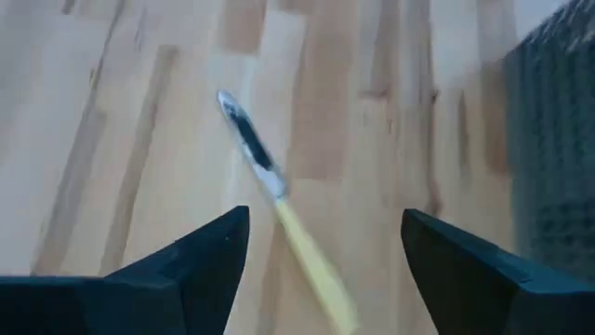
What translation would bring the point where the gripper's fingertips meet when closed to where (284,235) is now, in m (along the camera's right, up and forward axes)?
(-0.023, -0.037, 0.147)

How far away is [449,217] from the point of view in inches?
10.80

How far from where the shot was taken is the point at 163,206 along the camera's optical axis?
25.3 centimetres

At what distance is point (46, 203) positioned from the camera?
245 mm

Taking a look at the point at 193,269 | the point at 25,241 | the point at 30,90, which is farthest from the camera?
the point at 30,90

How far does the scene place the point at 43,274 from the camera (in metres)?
0.23

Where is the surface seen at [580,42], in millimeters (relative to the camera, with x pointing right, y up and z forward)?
(226, 103, 241)

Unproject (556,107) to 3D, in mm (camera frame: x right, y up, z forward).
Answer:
(217, 53, 253)

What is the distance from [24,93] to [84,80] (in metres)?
0.05

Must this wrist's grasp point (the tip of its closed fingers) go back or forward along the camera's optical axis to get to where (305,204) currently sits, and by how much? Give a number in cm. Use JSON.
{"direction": "forward", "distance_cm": 15.5}

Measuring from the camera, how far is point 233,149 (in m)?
0.27

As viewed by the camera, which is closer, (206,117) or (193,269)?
(193,269)

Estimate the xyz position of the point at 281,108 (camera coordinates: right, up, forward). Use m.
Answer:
(-0.018, 0.059, 0.287)

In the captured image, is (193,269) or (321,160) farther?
(321,160)

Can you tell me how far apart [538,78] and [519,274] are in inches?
11.78

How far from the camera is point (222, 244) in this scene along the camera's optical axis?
3.06 inches

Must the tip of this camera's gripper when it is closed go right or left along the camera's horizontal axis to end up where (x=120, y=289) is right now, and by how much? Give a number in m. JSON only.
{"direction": "left", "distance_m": 0.035}

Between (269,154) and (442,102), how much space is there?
18.4cm

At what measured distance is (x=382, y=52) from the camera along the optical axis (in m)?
0.31

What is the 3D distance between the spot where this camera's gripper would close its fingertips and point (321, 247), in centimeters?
15.4

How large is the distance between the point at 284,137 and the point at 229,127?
5.2cm

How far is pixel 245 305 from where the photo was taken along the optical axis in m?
0.24

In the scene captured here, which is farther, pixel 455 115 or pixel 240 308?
pixel 455 115

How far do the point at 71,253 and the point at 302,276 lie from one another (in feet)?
0.61

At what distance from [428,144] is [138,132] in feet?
0.89

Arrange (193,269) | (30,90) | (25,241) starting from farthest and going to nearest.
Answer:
1. (30,90)
2. (25,241)
3. (193,269)

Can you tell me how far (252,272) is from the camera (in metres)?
0.25
